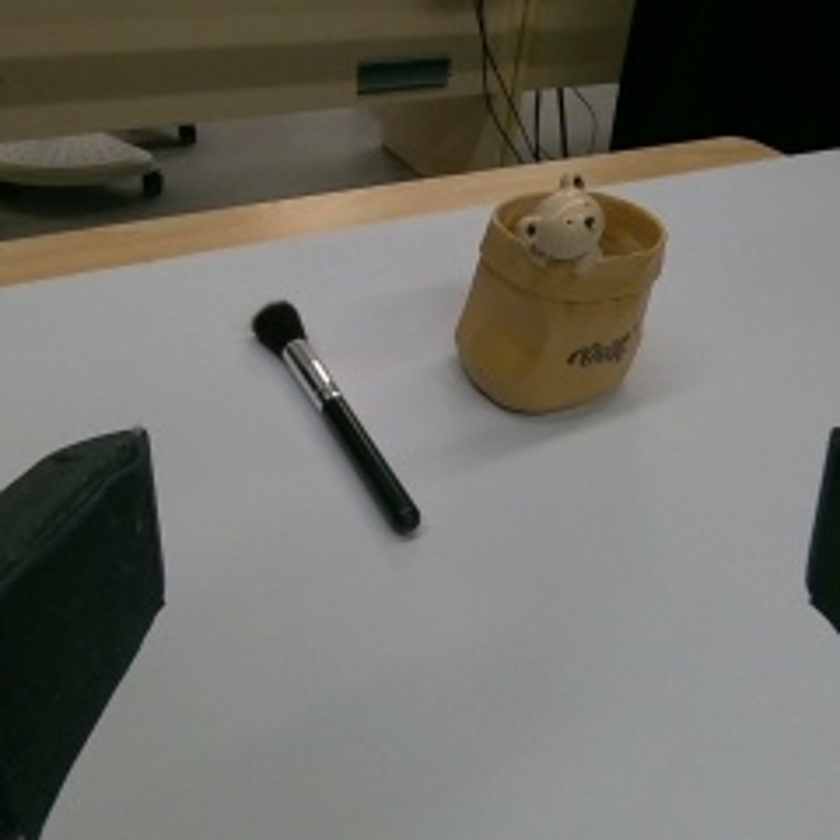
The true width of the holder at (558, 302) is 78 millimeters.
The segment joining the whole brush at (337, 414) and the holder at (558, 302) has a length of 102 millimeters.
